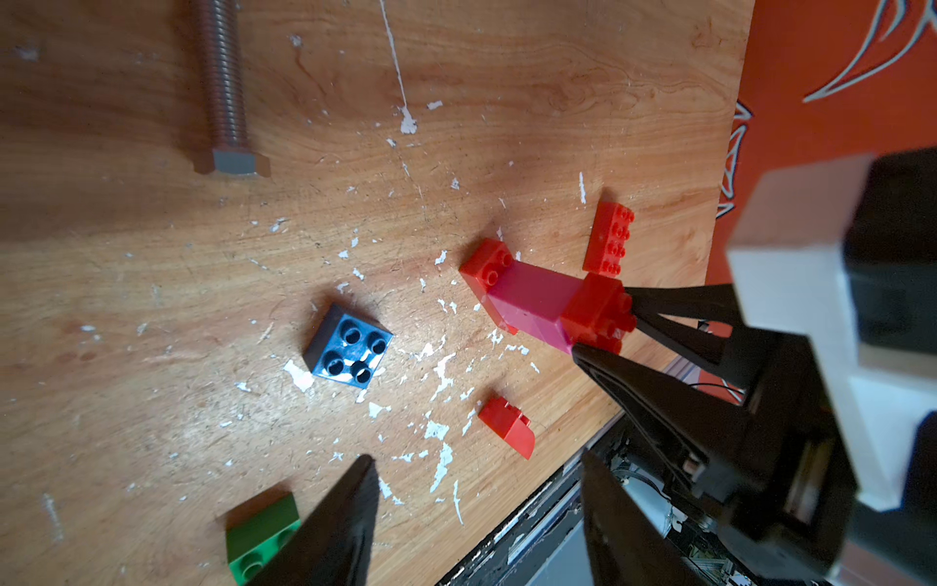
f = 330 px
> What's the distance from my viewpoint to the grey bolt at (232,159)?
12.0cm
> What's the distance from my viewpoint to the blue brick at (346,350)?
16.7cm
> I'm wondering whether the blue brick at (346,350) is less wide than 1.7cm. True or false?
False
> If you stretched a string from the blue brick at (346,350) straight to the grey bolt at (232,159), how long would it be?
9.1cm
